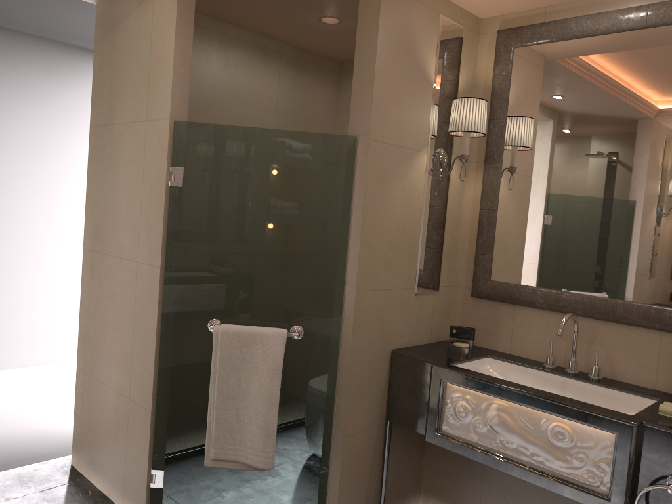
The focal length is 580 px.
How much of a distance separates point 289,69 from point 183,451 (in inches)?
141

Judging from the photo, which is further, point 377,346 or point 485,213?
point 485,213

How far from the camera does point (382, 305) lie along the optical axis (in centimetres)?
261

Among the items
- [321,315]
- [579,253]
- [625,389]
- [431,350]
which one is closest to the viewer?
[625,389]

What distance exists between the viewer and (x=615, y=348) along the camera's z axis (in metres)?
2.47

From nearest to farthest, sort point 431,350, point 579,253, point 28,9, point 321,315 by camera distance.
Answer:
point 579,253
point 431,350
point 28,9
point 321,315

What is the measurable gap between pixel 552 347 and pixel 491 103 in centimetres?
120

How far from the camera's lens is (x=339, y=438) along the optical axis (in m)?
2.53

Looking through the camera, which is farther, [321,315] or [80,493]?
[321,315]

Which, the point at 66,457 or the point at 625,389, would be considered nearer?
the point at 625,389

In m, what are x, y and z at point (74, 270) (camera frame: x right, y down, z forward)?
(-2.23, 0.15, 4.96)

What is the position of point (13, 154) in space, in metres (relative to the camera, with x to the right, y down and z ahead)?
(-2.51, -0.76, 4.54)

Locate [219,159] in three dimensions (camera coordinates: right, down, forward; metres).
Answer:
(-1.17, -0.93, 5.86)

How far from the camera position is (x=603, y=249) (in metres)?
2.49

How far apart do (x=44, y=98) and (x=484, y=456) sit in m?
4.27

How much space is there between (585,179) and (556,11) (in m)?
0.80

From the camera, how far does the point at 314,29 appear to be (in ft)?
10.9

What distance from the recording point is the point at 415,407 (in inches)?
102

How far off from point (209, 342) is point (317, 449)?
1.43 m

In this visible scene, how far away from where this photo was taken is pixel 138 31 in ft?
8.70

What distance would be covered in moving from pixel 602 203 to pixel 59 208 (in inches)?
163

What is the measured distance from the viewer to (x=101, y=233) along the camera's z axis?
2899 mm

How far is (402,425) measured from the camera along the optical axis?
2631 mm
